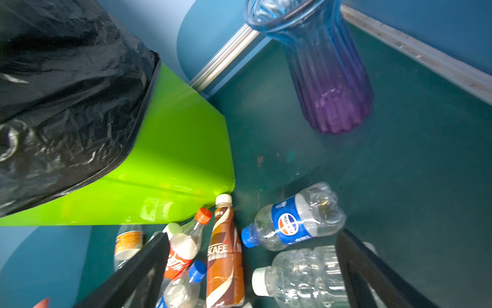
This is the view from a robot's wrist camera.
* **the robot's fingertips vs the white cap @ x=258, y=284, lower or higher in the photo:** higher
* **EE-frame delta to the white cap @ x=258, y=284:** right 2 cm, down 18 cm, forward 7 cm
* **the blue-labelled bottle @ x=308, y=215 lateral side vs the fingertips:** right
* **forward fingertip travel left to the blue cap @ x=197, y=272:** 12 cm
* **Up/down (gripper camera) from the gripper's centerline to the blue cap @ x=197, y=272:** down
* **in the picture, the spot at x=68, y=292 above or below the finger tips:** below
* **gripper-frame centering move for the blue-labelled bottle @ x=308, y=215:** right 8 cm, down 9 cm
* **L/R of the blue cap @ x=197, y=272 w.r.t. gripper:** left
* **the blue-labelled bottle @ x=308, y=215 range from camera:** 22 cm
